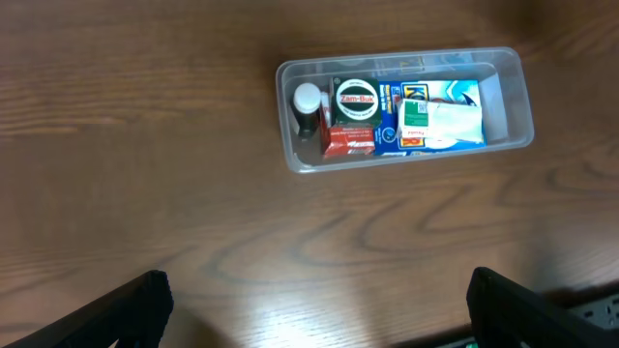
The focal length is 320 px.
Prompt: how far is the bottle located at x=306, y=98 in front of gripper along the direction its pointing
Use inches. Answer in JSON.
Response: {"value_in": 10.8}

